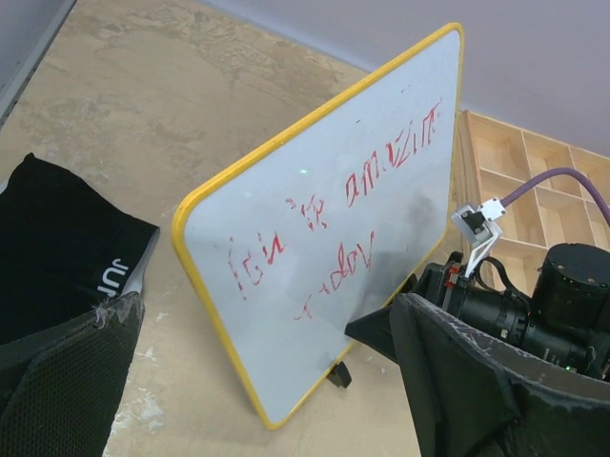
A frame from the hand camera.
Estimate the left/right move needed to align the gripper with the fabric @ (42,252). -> left: 22.6 cm
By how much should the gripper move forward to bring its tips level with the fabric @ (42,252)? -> 15.7 cm
